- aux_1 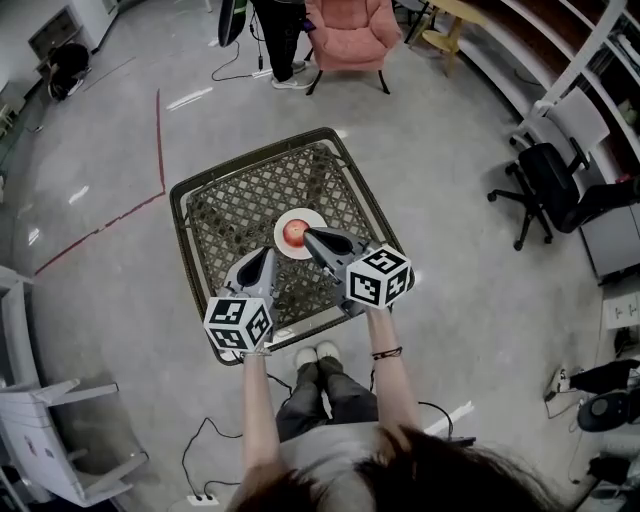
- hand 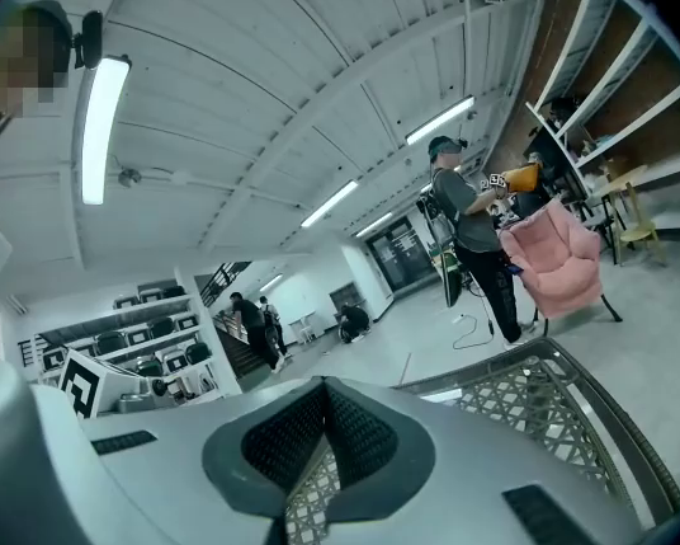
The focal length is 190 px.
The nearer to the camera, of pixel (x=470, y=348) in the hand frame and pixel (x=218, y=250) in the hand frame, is pixel (x=470, y=348) in the hand frame.
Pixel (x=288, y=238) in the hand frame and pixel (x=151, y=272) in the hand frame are 304 cm apart.
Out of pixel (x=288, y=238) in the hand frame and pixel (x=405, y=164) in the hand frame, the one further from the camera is pixel (x=288, y=238) in the hand frame.
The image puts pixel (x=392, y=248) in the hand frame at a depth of 556 cm.
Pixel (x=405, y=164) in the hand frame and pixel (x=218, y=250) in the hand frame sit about 431 cm from each other.
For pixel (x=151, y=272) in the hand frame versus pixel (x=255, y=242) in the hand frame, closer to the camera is pixel (x=151, y=272) in the hand frame.
